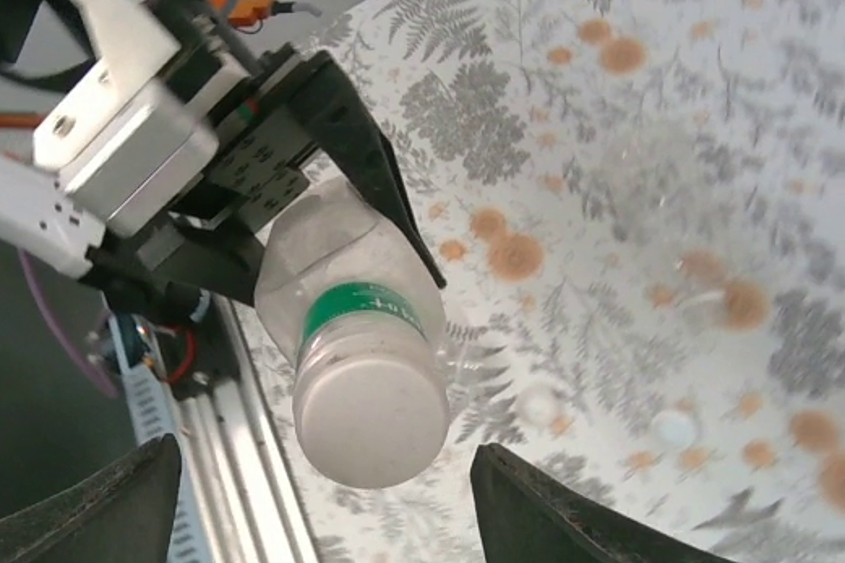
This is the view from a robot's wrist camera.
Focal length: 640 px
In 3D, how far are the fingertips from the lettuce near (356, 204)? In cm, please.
lettuce not found
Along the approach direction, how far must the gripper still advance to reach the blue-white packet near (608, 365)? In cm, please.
not visible
